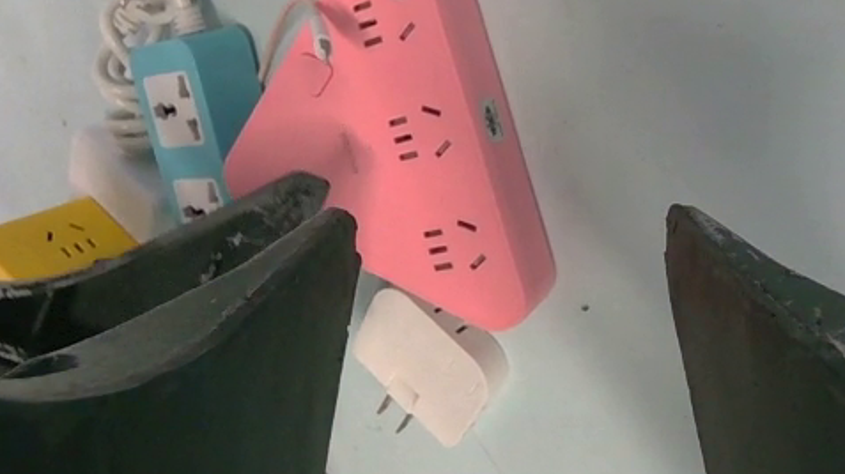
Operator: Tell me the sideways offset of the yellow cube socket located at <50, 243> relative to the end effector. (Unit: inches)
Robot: left 9.0 inches
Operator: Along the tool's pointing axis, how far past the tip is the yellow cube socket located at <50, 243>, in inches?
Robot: 4.5 inches
